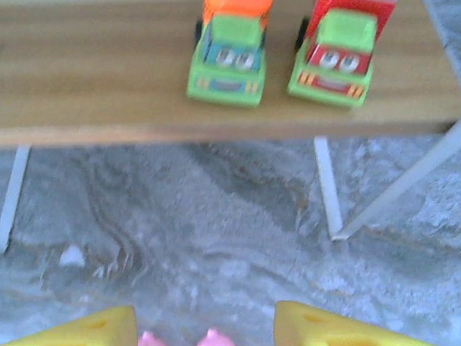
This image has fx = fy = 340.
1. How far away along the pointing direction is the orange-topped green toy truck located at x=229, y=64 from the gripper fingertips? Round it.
6 cm.
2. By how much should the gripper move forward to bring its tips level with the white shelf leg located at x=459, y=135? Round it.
7 cm.
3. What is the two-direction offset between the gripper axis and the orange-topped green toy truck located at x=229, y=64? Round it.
Right 1 cm / up 6 cm.
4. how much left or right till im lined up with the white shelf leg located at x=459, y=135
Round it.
Right 11 cm.
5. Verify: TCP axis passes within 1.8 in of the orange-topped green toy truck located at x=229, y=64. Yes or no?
No.
